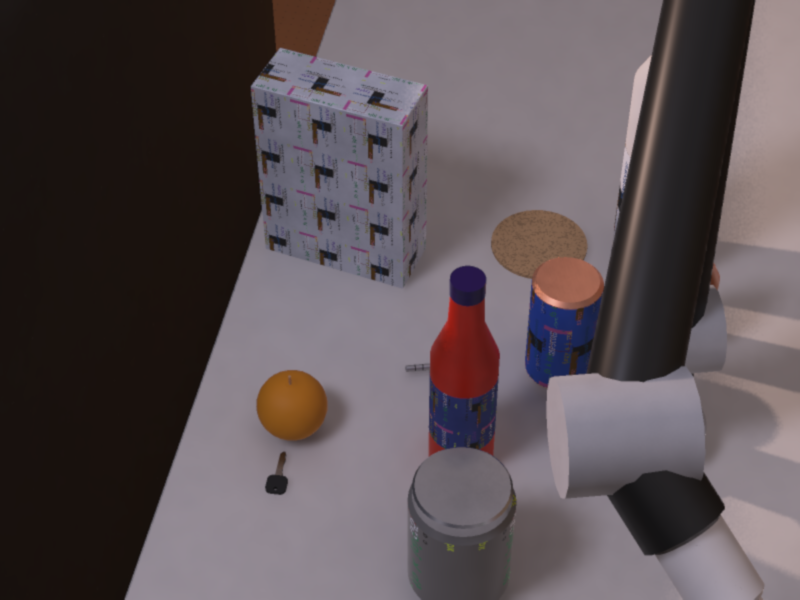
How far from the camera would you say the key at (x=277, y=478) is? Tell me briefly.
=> Around 1.40m.
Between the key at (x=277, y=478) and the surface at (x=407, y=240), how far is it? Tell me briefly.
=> ~0.29m
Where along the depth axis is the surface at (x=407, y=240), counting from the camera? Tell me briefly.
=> I'd say 1.53m.
